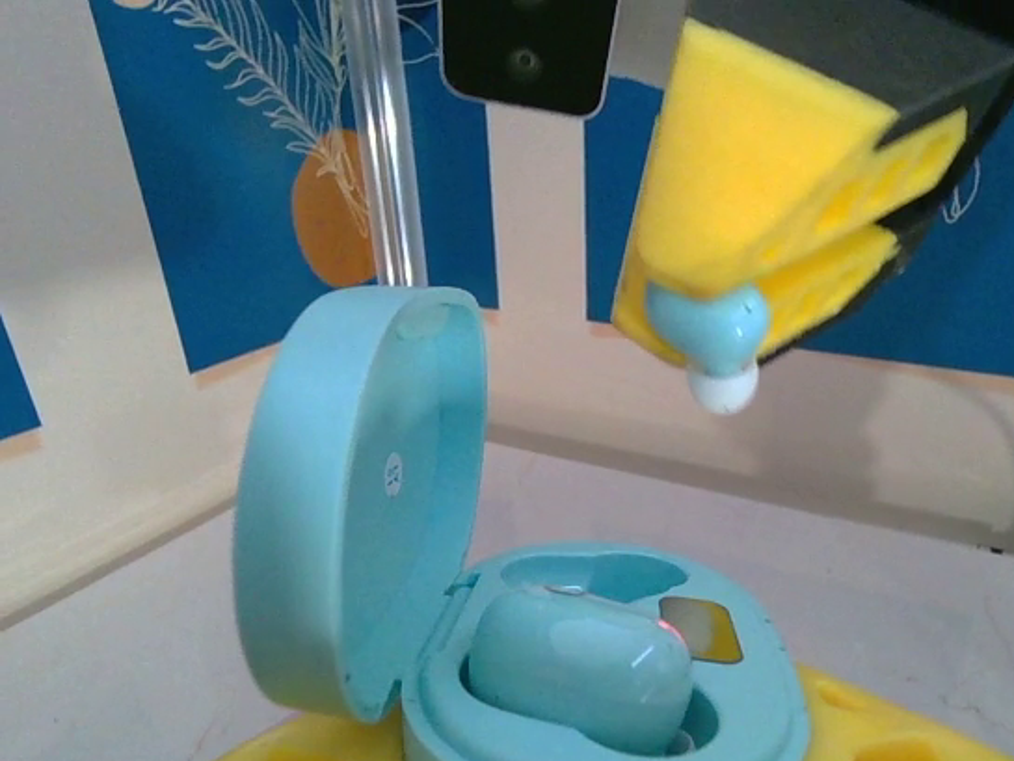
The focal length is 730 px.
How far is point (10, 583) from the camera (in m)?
0.54
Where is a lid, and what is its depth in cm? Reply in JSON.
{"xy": [328, 657], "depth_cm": 5.6}
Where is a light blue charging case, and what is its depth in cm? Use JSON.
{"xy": [361, 605], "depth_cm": 7.2}
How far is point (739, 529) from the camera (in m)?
0.64
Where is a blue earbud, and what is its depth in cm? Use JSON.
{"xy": [572, 657], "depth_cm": 6.3}
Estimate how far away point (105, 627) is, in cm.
52.7
